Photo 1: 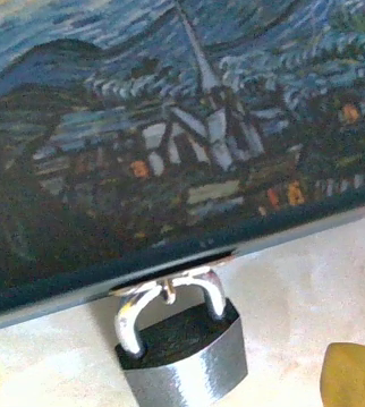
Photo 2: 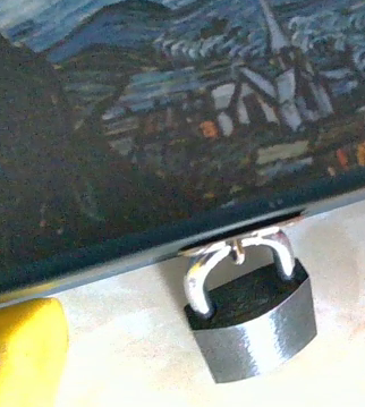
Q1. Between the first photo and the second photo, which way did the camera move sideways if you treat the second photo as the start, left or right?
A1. Right

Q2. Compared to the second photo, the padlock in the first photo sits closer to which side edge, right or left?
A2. Left

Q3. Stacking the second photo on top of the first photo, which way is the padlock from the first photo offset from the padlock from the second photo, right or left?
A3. Left

